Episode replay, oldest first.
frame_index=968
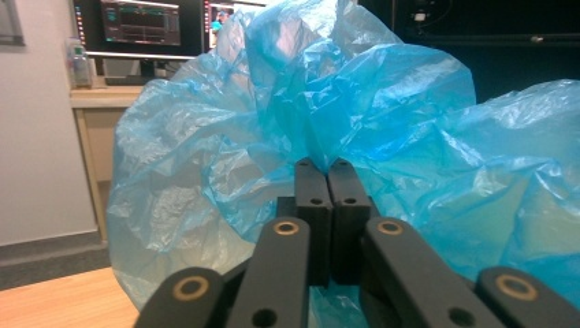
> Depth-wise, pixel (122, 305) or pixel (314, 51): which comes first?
pixel (314, 51)
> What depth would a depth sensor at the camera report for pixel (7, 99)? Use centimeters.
110.8 cm
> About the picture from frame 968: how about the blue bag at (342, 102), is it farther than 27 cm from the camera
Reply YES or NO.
NO
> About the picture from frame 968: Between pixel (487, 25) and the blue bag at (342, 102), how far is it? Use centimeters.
140.0 cm
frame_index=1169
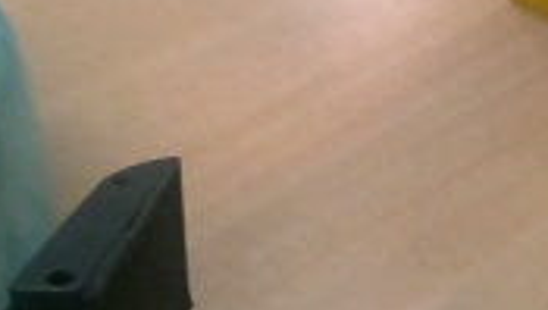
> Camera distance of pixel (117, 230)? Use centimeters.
8.1 cm
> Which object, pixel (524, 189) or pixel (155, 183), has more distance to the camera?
pixel (524, 189)
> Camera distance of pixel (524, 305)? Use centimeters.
16.4 cm
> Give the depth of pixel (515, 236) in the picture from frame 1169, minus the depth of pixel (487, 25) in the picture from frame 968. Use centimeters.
-99.1 cm
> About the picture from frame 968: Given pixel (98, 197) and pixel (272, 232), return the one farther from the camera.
pixel (98, 197)
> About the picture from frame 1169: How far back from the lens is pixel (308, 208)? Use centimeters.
19.1 cm
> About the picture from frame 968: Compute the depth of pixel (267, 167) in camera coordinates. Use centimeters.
13.6 cm
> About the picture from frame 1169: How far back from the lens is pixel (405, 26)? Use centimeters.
23.2 cm
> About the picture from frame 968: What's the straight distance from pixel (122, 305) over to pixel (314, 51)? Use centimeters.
46.2 cm
